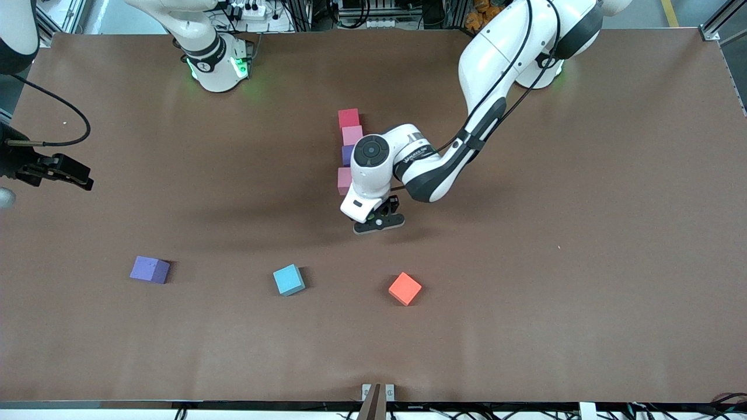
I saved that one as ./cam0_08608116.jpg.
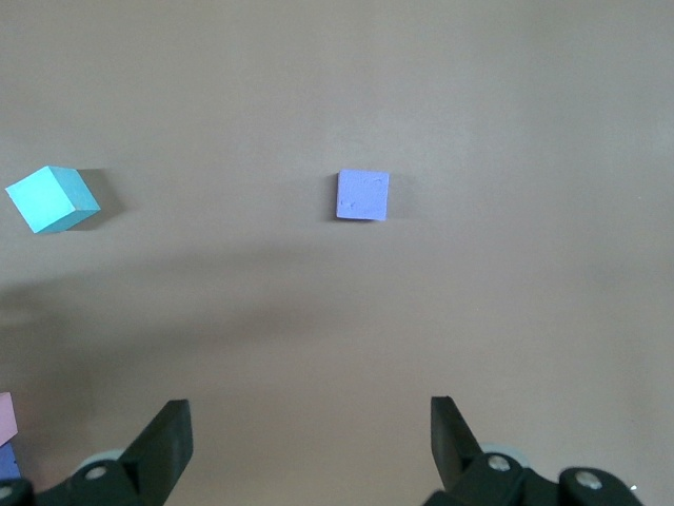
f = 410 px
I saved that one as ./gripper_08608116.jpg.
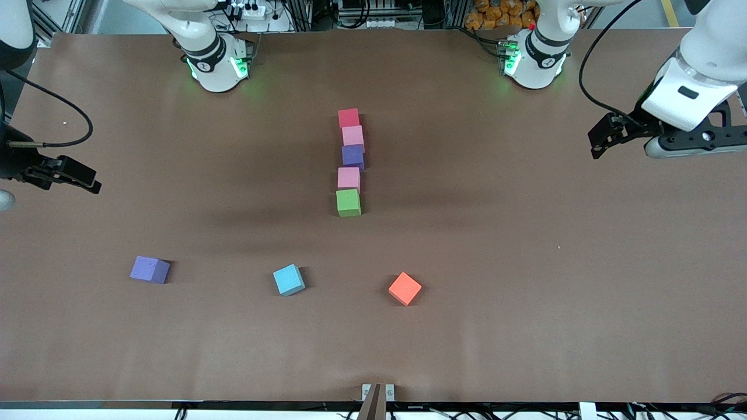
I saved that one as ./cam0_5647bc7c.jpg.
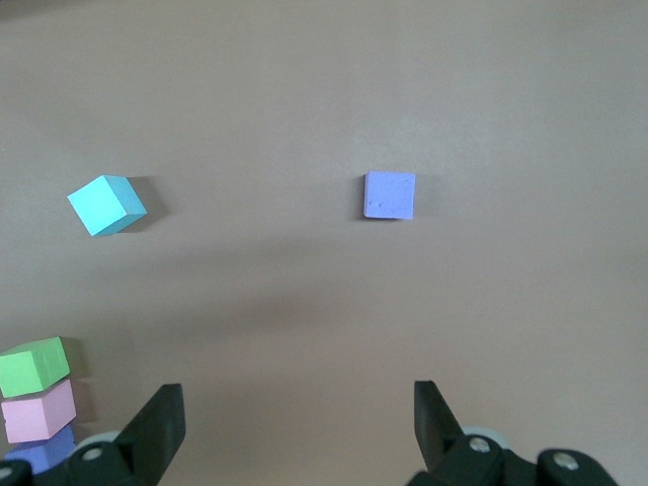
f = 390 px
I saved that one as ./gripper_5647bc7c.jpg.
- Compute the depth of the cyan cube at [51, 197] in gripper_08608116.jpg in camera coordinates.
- Around 0.486 m.
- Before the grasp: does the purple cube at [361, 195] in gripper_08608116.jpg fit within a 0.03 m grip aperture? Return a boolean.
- false
